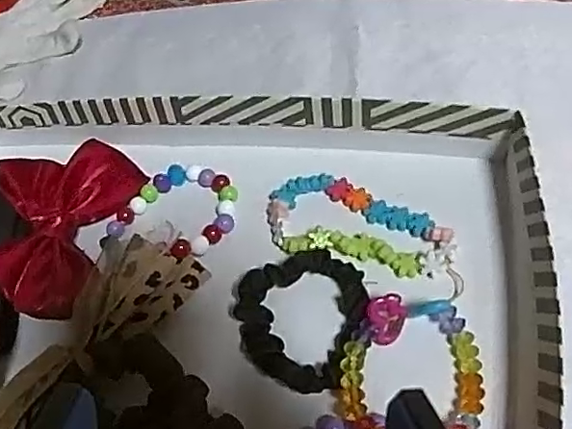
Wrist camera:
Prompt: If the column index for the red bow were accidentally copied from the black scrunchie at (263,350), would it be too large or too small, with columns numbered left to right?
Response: too large

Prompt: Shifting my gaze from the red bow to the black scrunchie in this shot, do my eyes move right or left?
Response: right

